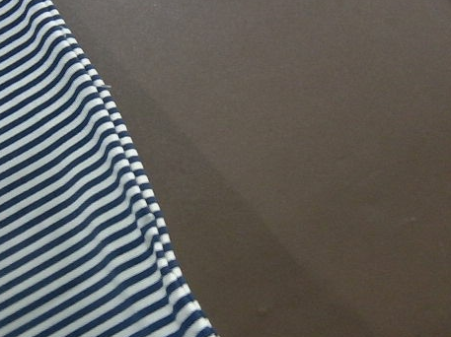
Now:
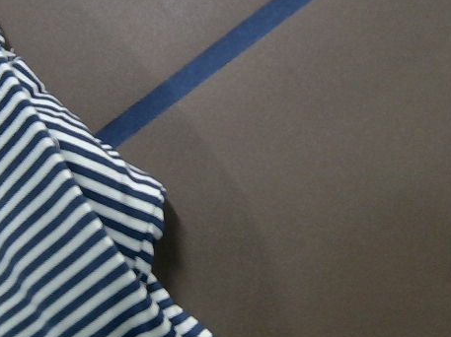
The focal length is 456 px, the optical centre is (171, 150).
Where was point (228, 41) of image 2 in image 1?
out of view
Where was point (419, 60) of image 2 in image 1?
out of view
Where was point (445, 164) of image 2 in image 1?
out of view
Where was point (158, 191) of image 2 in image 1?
out of view
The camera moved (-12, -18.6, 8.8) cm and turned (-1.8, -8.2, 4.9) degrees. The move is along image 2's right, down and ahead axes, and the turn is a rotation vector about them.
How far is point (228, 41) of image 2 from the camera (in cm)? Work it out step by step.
In image 1: out of view, so can't triangulate
Depth by eye ~ 17.9 cm
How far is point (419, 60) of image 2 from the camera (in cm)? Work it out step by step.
In image 1: out of view, so can't triangulate
Depth by eye ~ 16.5 cm
